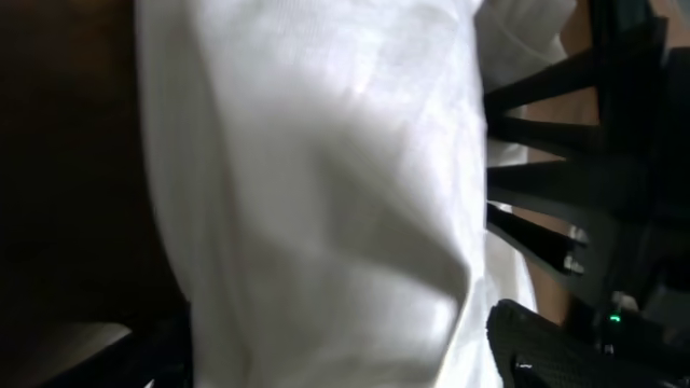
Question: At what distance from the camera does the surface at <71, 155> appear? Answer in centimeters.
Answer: 7 cm from the camera.

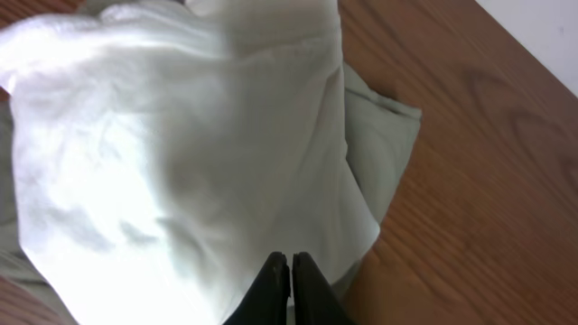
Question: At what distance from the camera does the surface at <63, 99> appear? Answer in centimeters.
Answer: 19 cm from the camera.

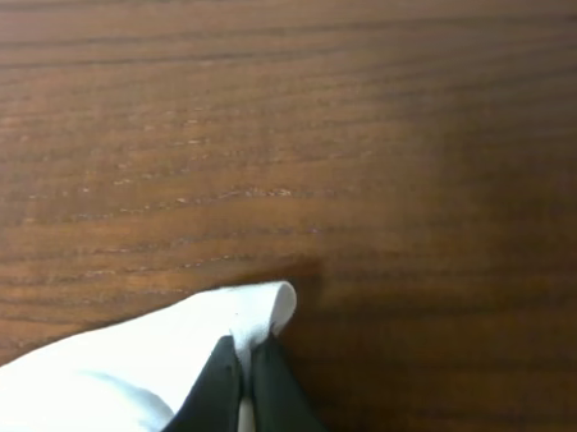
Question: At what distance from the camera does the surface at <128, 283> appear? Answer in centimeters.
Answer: 11 cm from the camera.

